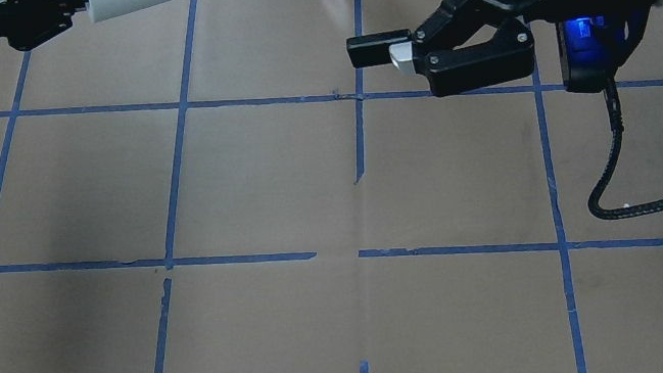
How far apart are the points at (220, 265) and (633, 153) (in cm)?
54.6
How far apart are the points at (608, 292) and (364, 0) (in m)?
0.547
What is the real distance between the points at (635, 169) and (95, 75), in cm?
75.6
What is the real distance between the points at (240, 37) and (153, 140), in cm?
20.4
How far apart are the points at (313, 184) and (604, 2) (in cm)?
56.6
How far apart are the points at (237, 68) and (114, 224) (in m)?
0.283
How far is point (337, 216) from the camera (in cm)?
90.8
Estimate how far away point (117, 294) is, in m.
0.879
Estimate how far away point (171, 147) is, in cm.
96.4
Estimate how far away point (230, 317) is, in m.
0.861
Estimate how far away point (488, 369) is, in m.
0.814
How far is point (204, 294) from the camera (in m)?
0.871
